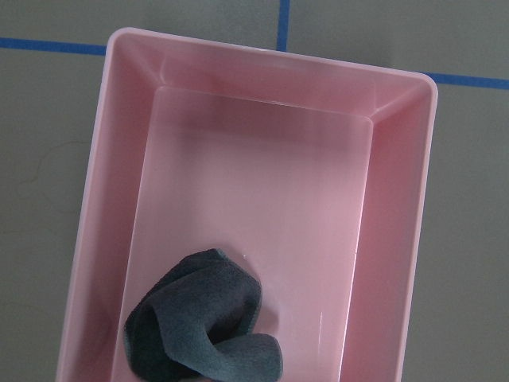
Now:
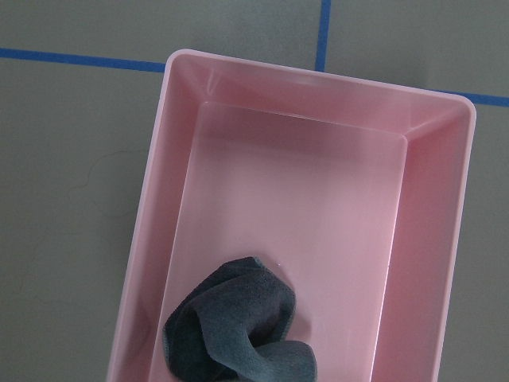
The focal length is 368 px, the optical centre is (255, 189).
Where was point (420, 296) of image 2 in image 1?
[385, 283]
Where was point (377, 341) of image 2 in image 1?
[346, 329]
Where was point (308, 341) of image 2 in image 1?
[275, 332]
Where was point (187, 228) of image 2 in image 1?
[146, 221]
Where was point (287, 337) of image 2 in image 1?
[254, 330]
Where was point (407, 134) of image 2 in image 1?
[372, 117]
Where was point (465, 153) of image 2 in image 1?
[427, 135]
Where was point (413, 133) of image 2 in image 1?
[378, 115]
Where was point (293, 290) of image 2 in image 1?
[258, 281]
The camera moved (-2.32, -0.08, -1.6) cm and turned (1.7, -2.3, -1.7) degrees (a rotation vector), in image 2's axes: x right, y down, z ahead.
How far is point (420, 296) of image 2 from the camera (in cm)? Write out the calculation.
Match in image 1: (385, 283)
Lens distortion: small
With the camera's turn undone = (385, 283) rotated by (-1.7, 2.3, 1.7) degrees = (400, 300)
Disparity in x = 400 - 420 = -20 px
Pixels from centre = 400 - 255 = 145 px
Depth = (focal length * move right - pixels from centre * move ahead) / disparity = (368 * (-2.32) - 145 * (-1.6)) / (-20) = (-853.76 - (-232)) / (-20) = -621.76 / (-20) = 31.1 cm
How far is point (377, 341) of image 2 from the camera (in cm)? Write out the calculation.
Match in image 1: (346, 329)
Lens distortion: small
With the camera's turn undone = (346, 329) rotated by (-1.7, 2.3, 1.7) degrees = (359, 346)
Disparity in x = 359 - 377 = -18 px
Pixels from centre = 359 - 255 = 104 px
Depth = (focal length * move right - pixels from centre * move ahead) / disparity = (368 * (-2.32) - 104 * (-1.6)) / (-18) = (-853.76 - (-166.4)) / (-18) = -687.36 / (-18) = 38.2 cm
